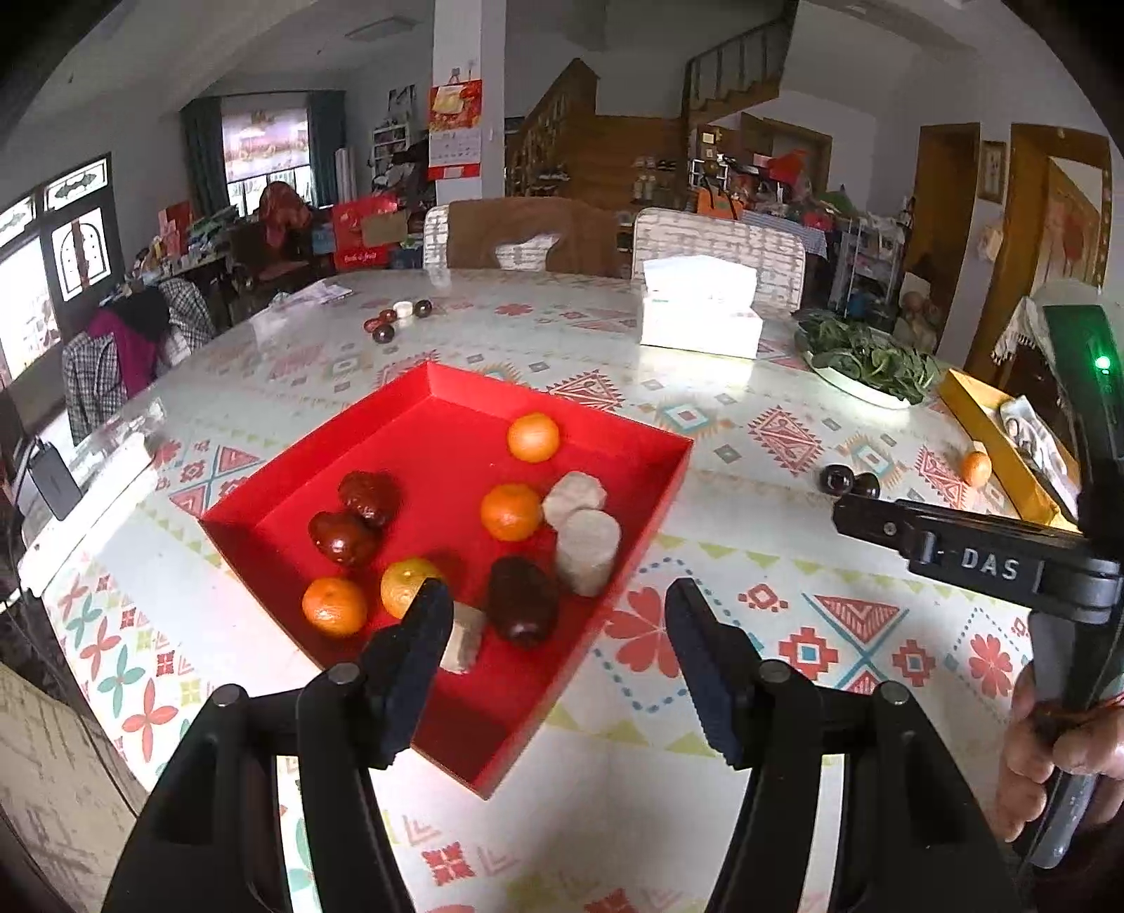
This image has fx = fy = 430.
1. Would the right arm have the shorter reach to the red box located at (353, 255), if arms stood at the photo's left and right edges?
No.
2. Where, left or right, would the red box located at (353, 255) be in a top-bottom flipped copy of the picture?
Left.
